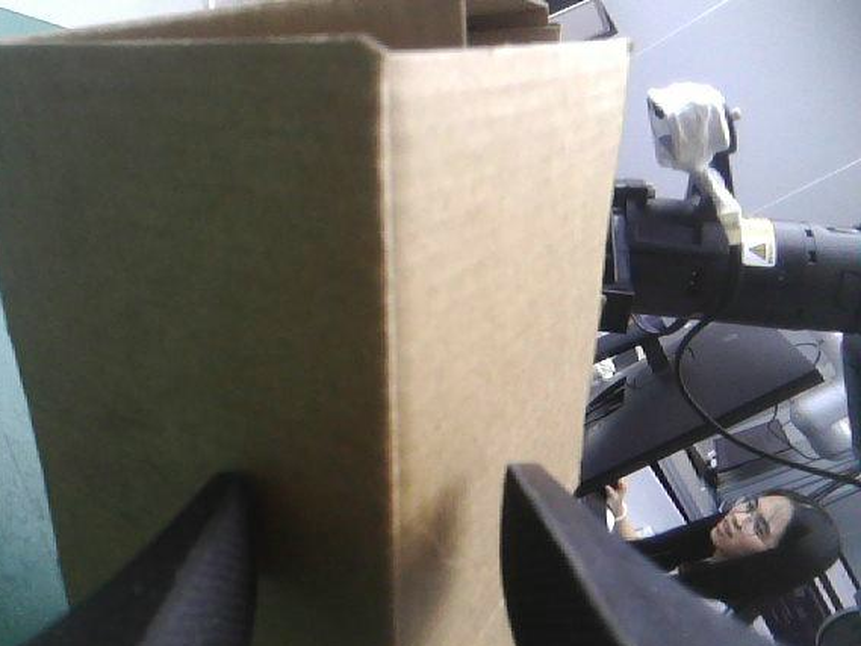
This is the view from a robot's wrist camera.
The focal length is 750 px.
By how much, and which way, is the box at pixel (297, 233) off to the side of the gripper? Tell me briefly.
11 millimetres left or so.
i need the depth for the box
Tell me briefly.
The box sits about 92 millimetres away.
